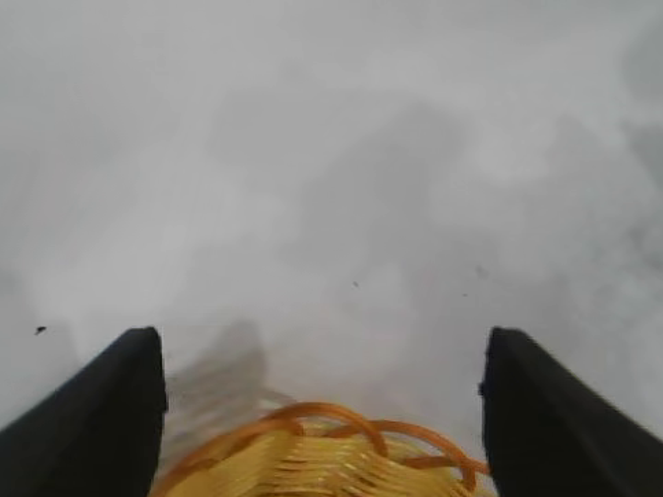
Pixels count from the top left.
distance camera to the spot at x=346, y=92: 29.7cm
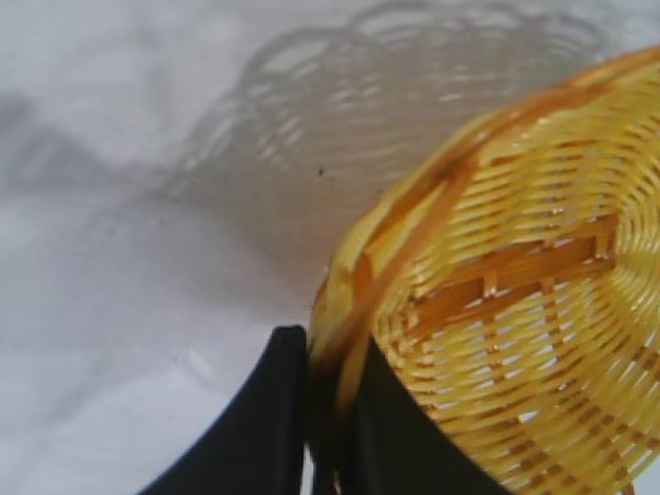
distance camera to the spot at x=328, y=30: 17.8cm
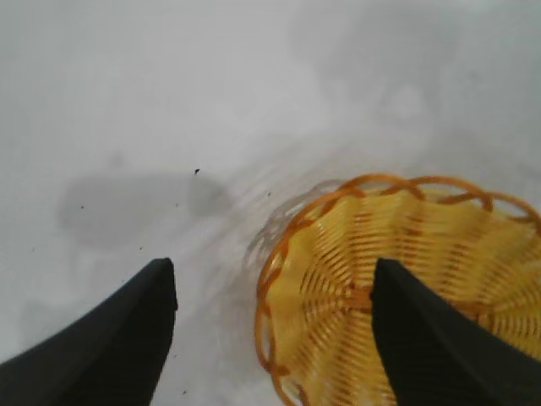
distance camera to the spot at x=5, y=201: 22.5cm
